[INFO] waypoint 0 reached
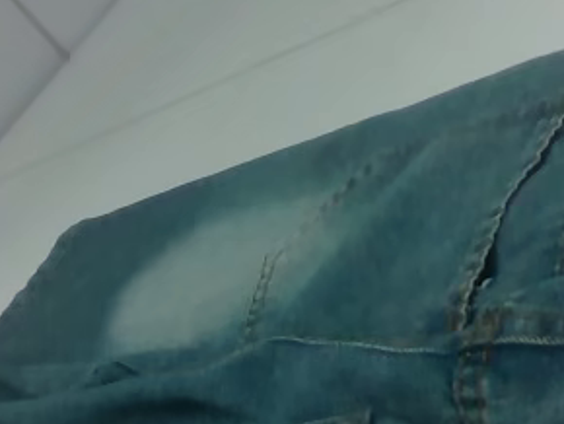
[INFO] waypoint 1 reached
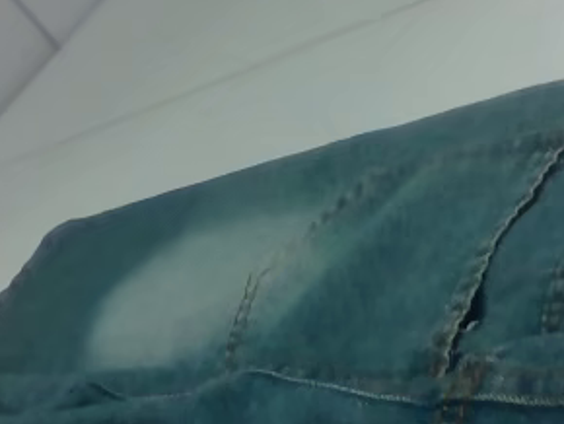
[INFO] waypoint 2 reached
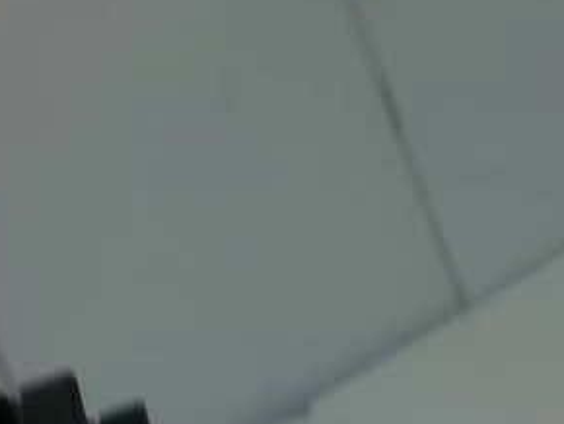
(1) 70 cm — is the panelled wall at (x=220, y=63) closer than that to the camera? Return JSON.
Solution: {"result": false}
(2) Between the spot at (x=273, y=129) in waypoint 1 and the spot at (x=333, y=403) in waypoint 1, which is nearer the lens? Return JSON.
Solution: {"result": "spot at (x=333, y=403) in waypoint 1"}
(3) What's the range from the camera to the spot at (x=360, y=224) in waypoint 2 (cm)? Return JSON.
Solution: {"result_cm": 98.4}
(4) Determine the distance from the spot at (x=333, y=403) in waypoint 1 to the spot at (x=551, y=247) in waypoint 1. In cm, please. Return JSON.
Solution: {"result_cm": 8.3}
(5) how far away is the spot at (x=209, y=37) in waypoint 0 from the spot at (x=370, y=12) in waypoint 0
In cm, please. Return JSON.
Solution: {"result_cm": 22.2}
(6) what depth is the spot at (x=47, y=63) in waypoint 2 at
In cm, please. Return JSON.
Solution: {"result_cm": 84.7}
